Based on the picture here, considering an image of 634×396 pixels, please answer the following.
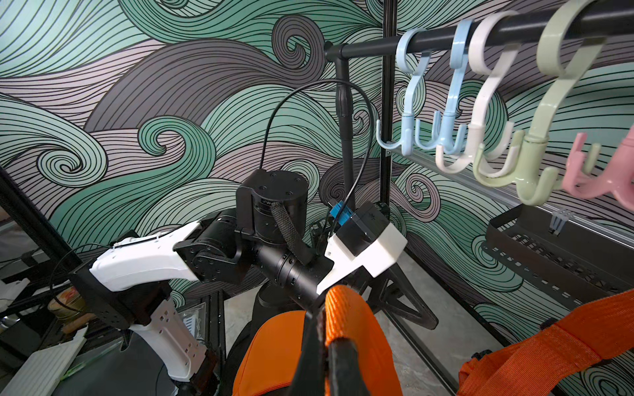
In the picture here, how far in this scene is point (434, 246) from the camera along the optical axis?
2.554 feet

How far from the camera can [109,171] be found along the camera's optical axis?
1.860 ft

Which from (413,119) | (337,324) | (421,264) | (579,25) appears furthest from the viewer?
(421,264)

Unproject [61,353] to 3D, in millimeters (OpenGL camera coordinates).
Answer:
(-790, -443, -670)

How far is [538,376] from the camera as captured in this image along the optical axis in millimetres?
248

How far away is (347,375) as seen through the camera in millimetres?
62

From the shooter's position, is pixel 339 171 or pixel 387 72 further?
pixel 339 171

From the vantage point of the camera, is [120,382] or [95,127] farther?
[120,382]

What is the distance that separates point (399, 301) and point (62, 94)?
2.491 feet

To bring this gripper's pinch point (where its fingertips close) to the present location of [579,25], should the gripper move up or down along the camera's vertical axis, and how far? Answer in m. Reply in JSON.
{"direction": "up", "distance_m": 0.154}

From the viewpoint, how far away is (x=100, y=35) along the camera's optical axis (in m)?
0.468

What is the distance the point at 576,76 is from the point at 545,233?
16.07 inches

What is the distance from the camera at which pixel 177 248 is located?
0.273 metres

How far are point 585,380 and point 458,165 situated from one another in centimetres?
62.6

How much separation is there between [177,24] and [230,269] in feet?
1.836

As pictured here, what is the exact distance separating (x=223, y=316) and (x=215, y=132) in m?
0.562

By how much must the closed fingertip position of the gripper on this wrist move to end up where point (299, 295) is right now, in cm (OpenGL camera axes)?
(-2.6, -5.1, -14.7)

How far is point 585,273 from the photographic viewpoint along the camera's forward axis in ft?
1.308

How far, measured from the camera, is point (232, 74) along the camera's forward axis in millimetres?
595

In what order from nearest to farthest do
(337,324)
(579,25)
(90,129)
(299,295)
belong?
(337,324) → (579,25) → (299,295) → (90,129)

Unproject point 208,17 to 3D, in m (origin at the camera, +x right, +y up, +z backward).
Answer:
(-0.272, 0.395, -0.527)

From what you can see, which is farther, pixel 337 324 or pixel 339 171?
pixel 339 171

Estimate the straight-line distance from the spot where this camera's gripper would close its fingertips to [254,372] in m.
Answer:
0.607

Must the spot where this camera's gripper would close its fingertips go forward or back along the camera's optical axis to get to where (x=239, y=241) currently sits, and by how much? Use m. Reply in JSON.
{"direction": "forward", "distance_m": 0.168}

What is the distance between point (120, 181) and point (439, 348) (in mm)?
963

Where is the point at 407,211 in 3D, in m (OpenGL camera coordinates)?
(0.327, -0.055, -0.859)

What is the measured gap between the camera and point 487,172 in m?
0.218
